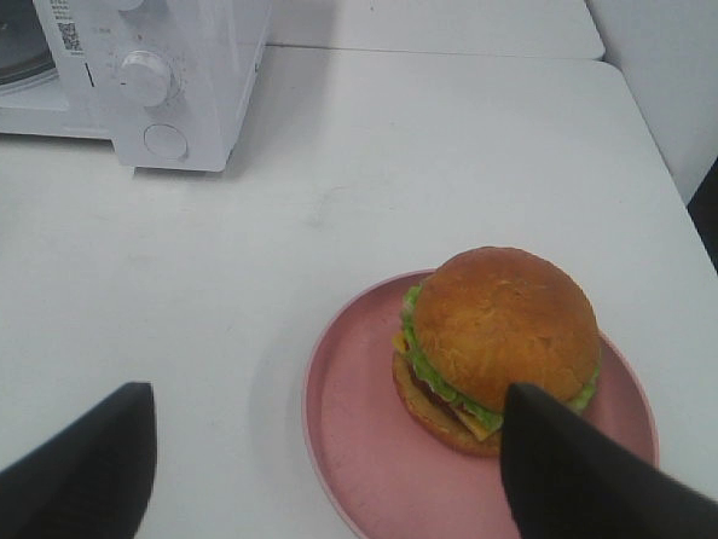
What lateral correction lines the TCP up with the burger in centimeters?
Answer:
For the burger: 8.3 centimetres to the right.
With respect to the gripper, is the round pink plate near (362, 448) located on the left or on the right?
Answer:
right
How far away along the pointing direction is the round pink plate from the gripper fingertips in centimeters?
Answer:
Roughly 19.8 centimetres ahead of the tips.
